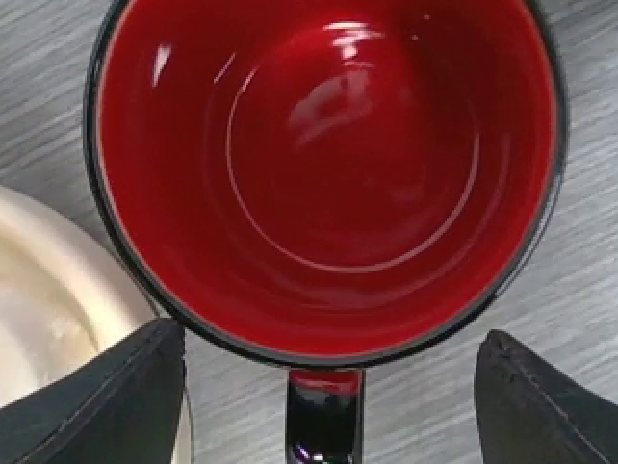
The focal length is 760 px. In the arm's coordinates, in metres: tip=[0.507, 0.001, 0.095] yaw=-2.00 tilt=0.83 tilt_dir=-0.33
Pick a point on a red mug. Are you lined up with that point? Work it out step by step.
Red mug: at (328, 103)
Where the gripper would land if it went straight down: (325, 346)
Gap right in the image ≈ -0.007 m
Gap up in the image ≈ 0.056 m
Image right, in the arm's axes = (cos(yaw), sin(yaw)) = (cos(-2.00), sin(-2.00)) = (-0.416, -0.909)
Image up, in the arm's axes = (-sin(yaw), cos(yaw)) = (0.909, -0.416)
Move = gap right × image right + gap up × image up = -0.007 × (-0.416, -0.909) + 0.056 × (0.909, -0.416) = (0.054, -0.017) m
New position = tip + move = (0.507, 0.001) + (0.054, -0.017) = (0.561, -0.016) m
Distance to move = √(0.054² + (-0.017)²) = 0.057 m
Lined up (within 0.02 m)? 0.057 ≥ 0.02, so no
